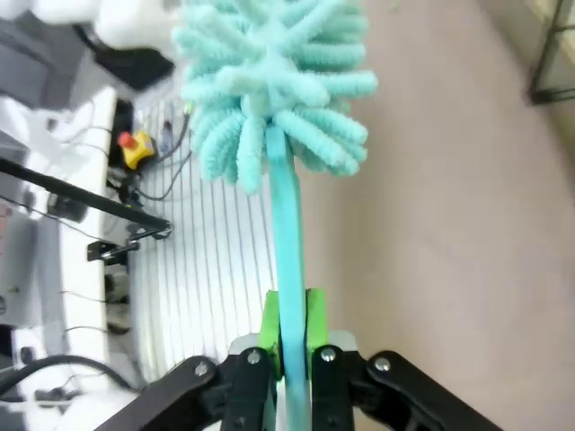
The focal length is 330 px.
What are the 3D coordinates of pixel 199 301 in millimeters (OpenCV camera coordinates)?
(-192, 174, 681)

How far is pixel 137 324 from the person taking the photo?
0.726 metres

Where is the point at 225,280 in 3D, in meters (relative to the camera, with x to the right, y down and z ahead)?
(-0.130, 0.124, 0.669)

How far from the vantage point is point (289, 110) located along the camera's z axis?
96mm

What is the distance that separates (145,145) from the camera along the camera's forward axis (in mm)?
798

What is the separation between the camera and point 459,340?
1.190ft

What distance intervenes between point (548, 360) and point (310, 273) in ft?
1.213

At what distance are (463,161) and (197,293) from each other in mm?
579

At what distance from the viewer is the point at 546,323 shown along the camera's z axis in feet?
1.044

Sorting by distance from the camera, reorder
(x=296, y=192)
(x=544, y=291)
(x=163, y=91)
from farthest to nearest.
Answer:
(x=163, y=91)
(x=544, y=291)
(x=296, y=192)

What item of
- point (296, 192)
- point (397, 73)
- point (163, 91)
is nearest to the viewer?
point (296, 192)

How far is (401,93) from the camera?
1.533 ft

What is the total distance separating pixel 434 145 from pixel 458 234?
0.438ft

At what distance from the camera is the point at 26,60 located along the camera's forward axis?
212.2 cm

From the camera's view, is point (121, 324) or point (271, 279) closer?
point (271, 279)

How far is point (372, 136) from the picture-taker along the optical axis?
47.0cm

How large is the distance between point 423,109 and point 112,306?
77.9 cm

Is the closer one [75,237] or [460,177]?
[460,177]

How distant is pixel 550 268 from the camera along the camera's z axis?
0.333 m

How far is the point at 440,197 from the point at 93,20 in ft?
2.407

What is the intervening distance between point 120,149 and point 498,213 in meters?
0.886

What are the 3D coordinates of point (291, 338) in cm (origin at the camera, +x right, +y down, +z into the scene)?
(0.2, 4.2, 11.3)

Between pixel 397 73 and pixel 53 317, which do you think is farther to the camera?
pixel 53 317
